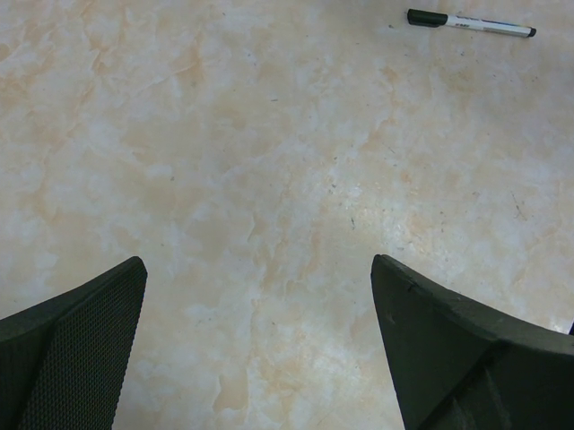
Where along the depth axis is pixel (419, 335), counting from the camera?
0.106 metres.
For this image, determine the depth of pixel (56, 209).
0.342 metres.
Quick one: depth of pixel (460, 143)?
0.410 metres.
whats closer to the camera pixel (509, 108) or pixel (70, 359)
Pixel (70, 359).
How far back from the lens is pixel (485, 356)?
0.076 metres.
